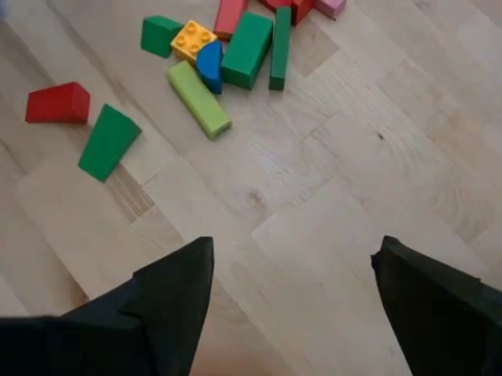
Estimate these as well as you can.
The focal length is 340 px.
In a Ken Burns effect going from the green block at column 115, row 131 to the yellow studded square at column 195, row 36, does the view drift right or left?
right
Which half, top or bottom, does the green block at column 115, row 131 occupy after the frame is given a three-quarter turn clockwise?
bottom
